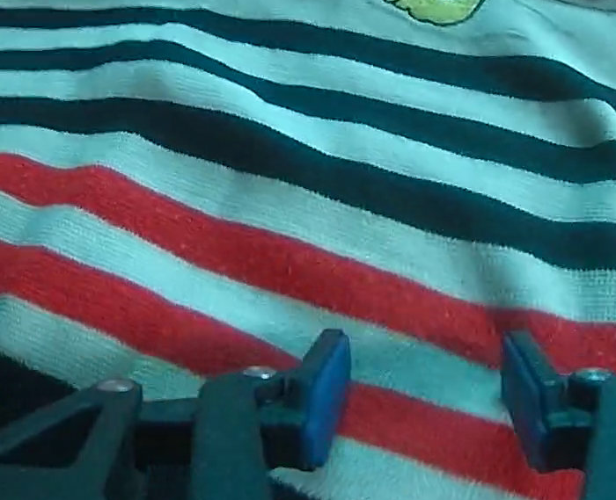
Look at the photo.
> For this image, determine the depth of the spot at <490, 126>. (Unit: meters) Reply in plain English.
The distance from the camera to the spot at <490, 126> is 0.212 m.
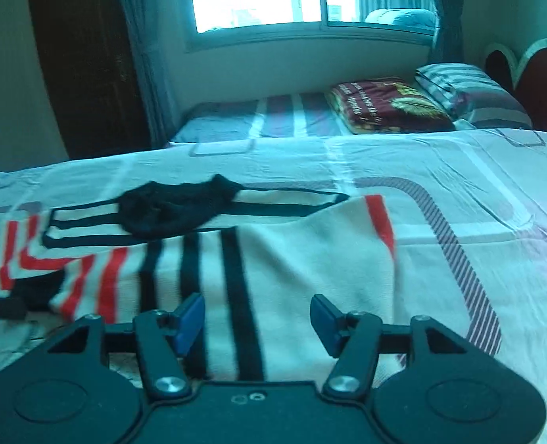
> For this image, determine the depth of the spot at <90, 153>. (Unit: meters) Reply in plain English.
The distance from the camera to the spot at <90, 153> is 1.980 m.
